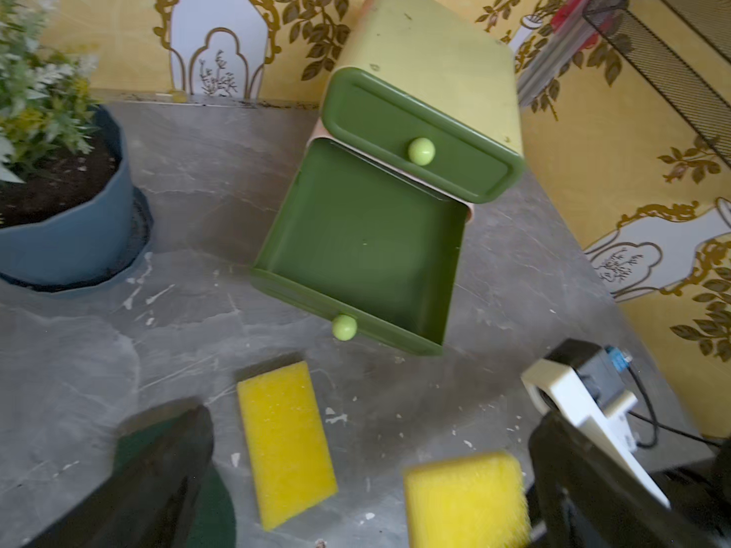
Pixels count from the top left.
Prompt: Width of the green drawer at <374, 116> please.
(a) 0.065 m
(b) 0.219 m
(c) 0.401 m
(d) 0.119 m
Response: a

Prompt: What's the biggest dimension of the green drawer at <374, 116>?
(a) 0.102 m
(b) 0.368 m
(c) 0.194 m
(d) 0.699 m
Response: c

Prompt: Tell me the distance between the round light green knob at <420, 147> and the green drawer at <374, 116>.
(a) 0.106 m
(b) 0.049 m
Response: b

Prompt: I'm about to grab the sponge at <294, 478>. How wide is it?
(a) 0.068 m
(b) 0.111 m
Response: a

